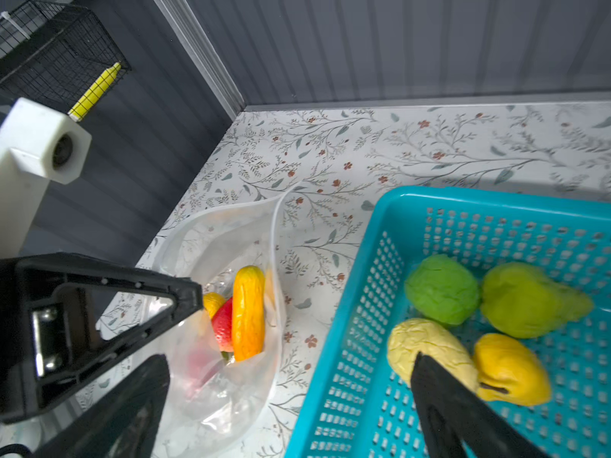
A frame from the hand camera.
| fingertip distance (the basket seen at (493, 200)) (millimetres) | 256 |
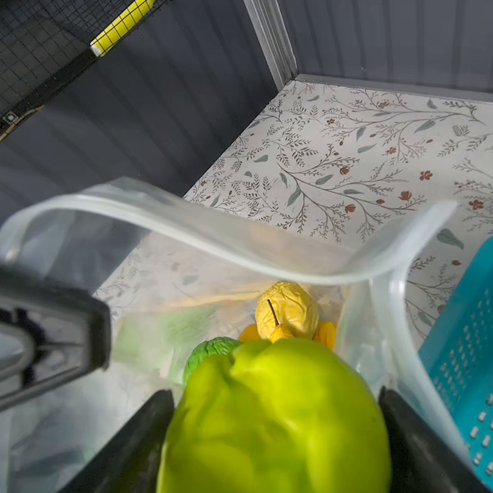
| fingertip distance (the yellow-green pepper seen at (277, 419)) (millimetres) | 23 |
